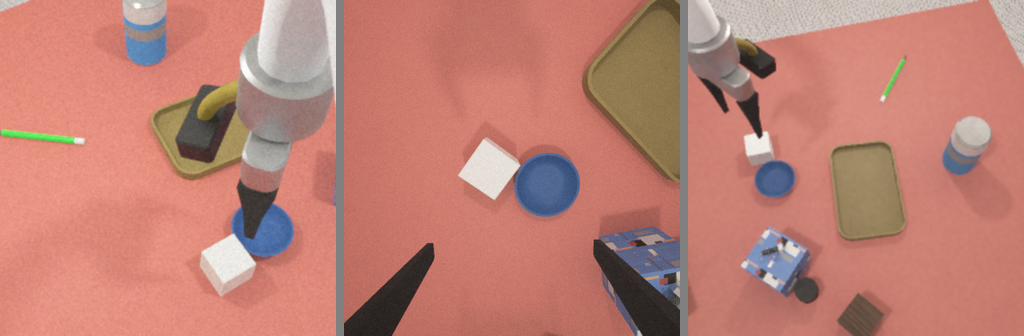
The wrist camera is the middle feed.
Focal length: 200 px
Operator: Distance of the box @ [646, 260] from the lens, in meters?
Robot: Looks like 0.220 m.
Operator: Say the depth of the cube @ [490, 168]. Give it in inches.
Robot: Around 8.1 in.
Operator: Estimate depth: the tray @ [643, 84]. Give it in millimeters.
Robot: Approximately 238 mm.
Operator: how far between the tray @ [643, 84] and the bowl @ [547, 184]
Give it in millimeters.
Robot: 165 mm
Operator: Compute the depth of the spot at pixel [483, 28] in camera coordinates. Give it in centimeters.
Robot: Looks like 22.1 cm.
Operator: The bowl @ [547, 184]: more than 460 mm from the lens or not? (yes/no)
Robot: no
